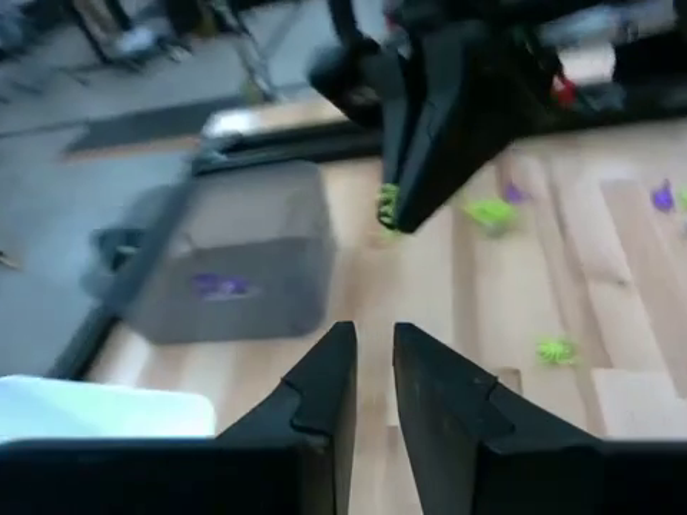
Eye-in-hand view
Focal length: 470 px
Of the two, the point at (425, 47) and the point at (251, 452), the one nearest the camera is the point at (251, 452).
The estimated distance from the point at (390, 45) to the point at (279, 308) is 20.9 cm.
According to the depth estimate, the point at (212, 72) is 338.6 cm from the camera.
